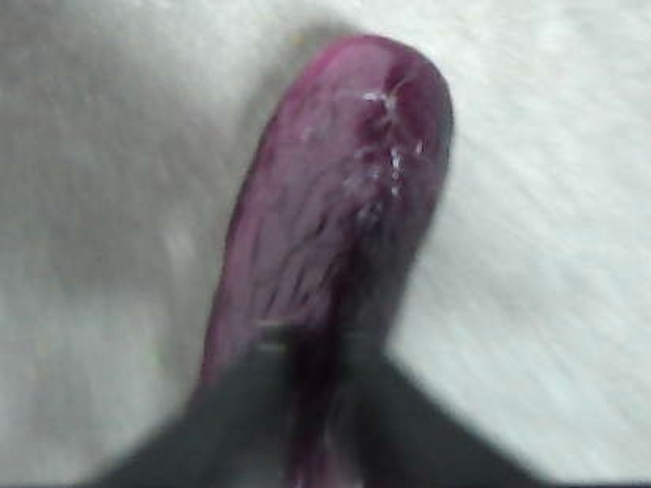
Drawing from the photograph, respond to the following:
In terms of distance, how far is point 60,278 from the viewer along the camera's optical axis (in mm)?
182

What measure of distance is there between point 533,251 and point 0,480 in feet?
0.471

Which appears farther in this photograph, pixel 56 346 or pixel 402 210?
pixel 56 346

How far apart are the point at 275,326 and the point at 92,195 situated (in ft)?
0.247

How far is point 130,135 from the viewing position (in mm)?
183

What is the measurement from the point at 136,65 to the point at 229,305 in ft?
0.245

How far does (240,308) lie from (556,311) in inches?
3.28

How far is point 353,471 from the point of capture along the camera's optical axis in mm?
118

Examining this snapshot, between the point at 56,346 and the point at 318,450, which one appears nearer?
the point at 318,450

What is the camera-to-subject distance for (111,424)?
7.11 inches

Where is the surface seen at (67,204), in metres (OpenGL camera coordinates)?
(-0.066, 0.010, -0.182)

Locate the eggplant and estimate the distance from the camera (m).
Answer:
(335, 218), 0.138 m

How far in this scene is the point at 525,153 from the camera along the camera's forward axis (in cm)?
18.2

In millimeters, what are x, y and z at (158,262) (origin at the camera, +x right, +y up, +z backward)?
(-42, -5, -182)

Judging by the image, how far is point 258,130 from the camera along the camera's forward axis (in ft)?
0.600

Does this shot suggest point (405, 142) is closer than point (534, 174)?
Yes

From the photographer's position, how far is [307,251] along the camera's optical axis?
0.138 metres

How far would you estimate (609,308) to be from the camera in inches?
7.14
